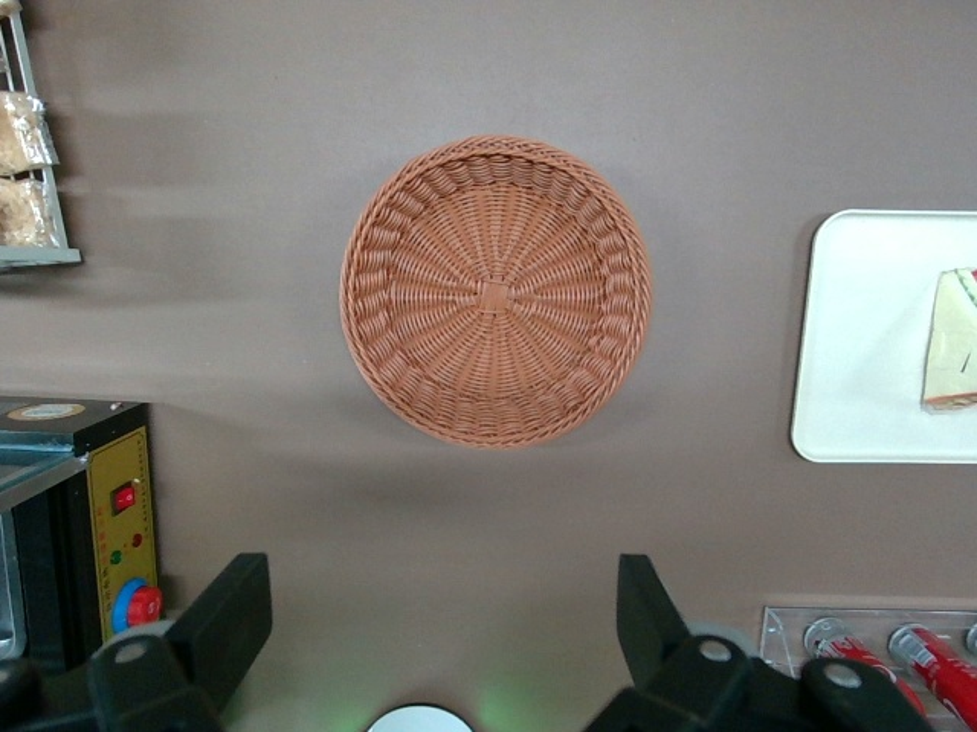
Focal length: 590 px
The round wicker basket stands 5 cm high.
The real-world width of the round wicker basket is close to 29 cm.
